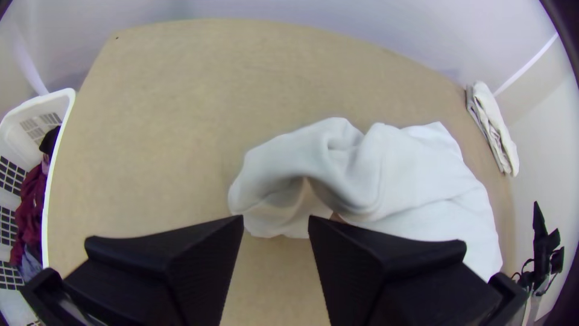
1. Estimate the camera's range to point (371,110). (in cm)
Looks like 29 centimetres.
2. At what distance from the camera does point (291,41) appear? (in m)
About 0.31 metres from the camera.
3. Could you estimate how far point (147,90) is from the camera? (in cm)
23 centimetres, roughly.
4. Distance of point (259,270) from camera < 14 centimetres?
No
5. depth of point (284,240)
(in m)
I'd estimate 0.20 metres.
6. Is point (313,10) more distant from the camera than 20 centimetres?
Yes
